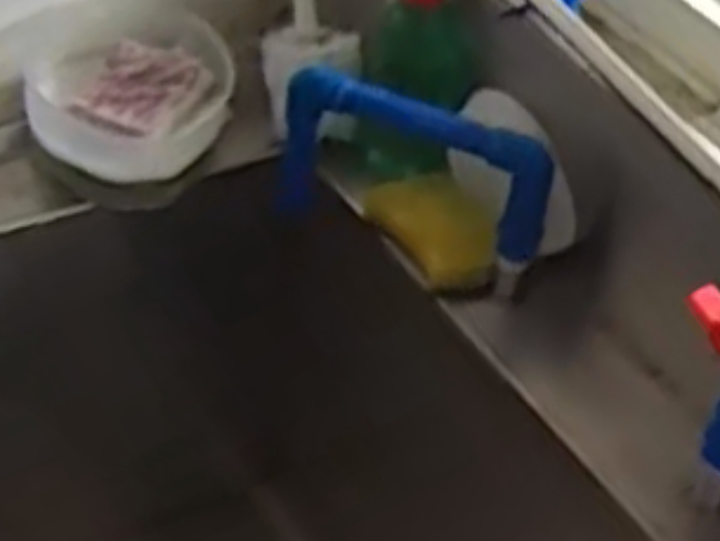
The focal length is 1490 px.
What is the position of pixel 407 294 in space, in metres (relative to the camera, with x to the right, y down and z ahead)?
(0.035, 0.018, 1.113)

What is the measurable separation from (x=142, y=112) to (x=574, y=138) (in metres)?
0.288

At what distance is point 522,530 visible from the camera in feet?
4.132

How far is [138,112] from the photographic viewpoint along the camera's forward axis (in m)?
1.006

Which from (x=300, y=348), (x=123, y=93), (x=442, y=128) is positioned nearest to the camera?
(x=442, y=128)

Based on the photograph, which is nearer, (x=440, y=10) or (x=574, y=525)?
(x=440, y=10)

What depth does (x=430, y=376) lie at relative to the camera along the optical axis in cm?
117.5

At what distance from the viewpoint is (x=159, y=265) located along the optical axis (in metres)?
1.045

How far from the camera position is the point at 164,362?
1113mm

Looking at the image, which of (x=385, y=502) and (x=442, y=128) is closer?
(x=442, y=128)

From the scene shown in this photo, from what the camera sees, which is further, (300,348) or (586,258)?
(300,348)

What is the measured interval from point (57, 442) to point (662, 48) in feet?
1.720

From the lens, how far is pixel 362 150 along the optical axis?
1.046 meters

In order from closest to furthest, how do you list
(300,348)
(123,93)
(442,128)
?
(442,128)
(123,93)
(300,348)

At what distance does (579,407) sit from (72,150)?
36.6cm

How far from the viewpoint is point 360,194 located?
3.354ft

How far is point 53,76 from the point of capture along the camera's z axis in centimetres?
103.7

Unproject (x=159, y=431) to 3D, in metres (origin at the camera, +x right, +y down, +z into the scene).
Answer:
(-0.157, 0.126, 1.154)

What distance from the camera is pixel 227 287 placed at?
1080 mm

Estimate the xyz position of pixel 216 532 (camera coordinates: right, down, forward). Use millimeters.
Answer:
(-120, 218, 1223)

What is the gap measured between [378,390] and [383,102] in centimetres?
31.9

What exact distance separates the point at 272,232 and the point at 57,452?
24.9cm

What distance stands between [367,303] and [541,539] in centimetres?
29.3
